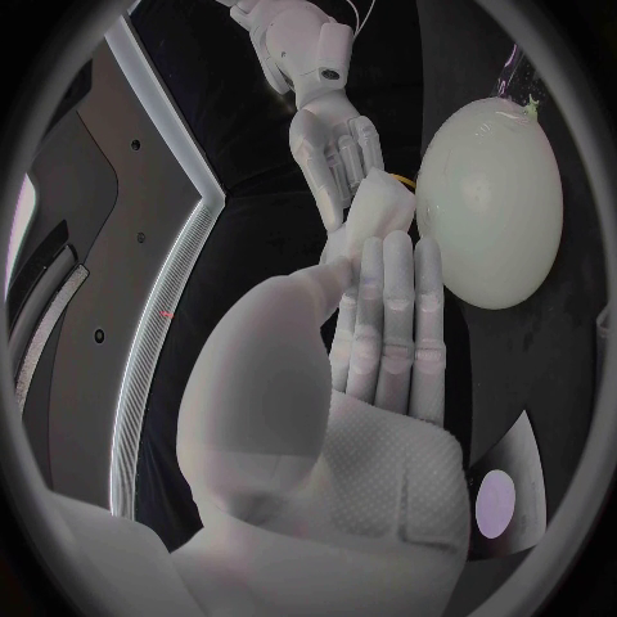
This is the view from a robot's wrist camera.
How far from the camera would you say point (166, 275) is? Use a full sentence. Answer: Along the camera's viewing axis, point (166, 275) is 116.2 cm out.
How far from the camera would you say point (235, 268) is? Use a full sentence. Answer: Along the camera's viewing axis, point (235, 268) is 110.6 cm out.
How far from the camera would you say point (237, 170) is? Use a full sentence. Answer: Along the camera's viewing axis, point (237, 170) is 131.1 cm out.
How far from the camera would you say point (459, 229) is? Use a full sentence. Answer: Along the camera's viewing axis, point (459, 229) is 9.6 cm out.
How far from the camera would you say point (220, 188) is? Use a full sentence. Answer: Along the camera's viewing axis, point (220, 188) is 148.7 cm out.
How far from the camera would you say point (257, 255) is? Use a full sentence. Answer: Along the camera's viewing axis, point (257, 255) is 106.6 cm out.
